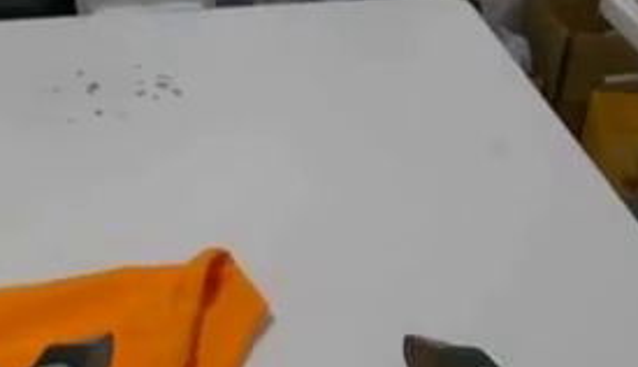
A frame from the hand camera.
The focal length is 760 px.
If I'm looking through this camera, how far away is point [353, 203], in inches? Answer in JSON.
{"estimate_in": 18.3}
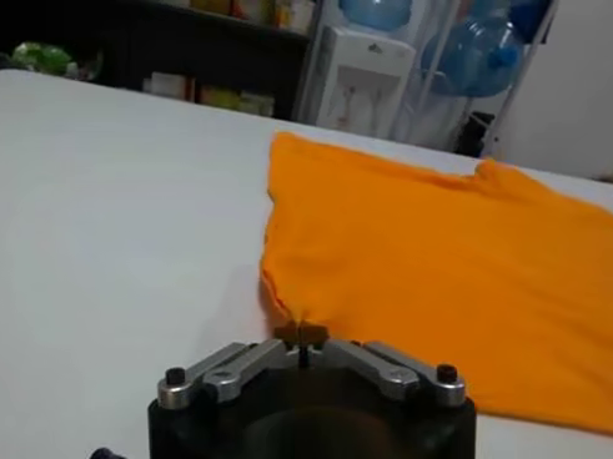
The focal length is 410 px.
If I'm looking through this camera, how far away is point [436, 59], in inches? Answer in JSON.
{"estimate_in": 61.3}
